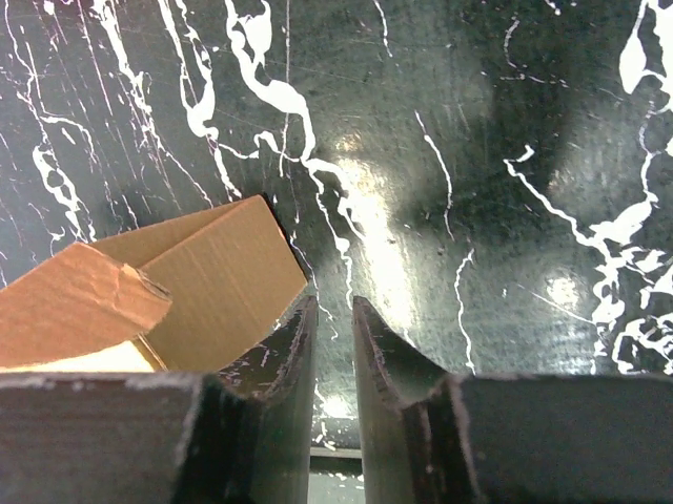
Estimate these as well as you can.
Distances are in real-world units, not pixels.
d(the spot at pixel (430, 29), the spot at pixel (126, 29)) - 0.146m
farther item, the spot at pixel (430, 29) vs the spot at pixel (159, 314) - The spot at pixel (430, 29)
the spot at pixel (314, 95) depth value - 0.173m
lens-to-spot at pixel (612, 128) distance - 0.138m
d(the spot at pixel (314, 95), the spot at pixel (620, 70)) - 0.110m
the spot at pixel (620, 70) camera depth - 0.131m
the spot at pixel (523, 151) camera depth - 0.151m
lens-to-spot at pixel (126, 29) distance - 0.196m
